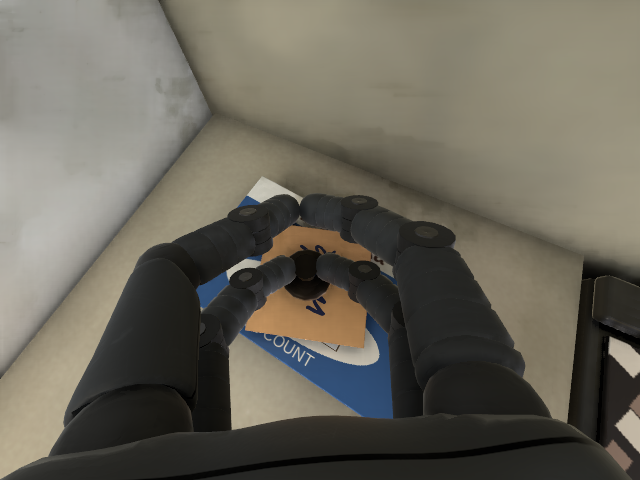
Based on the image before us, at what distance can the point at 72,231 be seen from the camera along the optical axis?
7.93 inches

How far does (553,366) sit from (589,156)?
160mm

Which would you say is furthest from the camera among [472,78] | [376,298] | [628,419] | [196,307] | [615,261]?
[615,261]

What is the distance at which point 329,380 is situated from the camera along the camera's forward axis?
0.16 m

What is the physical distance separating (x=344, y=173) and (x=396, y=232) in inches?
7.42

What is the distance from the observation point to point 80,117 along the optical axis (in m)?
0.18

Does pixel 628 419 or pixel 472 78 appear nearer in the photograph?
pixel 472 78

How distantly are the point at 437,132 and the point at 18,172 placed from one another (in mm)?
279

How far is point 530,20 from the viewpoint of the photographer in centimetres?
11.8

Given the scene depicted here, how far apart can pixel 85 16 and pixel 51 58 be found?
0.03m

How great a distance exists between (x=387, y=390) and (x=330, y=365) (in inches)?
1.51

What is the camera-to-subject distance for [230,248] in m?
0.09

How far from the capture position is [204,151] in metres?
0.27

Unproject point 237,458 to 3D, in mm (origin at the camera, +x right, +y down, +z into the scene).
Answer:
(-10, 25, 29)

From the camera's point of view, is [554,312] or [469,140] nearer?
[469,140]

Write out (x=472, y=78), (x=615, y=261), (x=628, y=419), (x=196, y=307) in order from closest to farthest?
(x=196, y=307)
(x=472, y=78)
(x=628, y=419)
(x=615, y=261)

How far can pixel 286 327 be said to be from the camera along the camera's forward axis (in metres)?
0.16

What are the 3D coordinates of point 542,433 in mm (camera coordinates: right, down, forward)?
(27, 23, 31)

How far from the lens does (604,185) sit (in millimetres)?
170

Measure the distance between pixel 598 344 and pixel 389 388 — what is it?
7.30 inches

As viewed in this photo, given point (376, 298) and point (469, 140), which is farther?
point (469, 140)

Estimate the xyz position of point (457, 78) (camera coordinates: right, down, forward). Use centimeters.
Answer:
(8.2, -9.7, 15.2)

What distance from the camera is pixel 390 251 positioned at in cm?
8.7
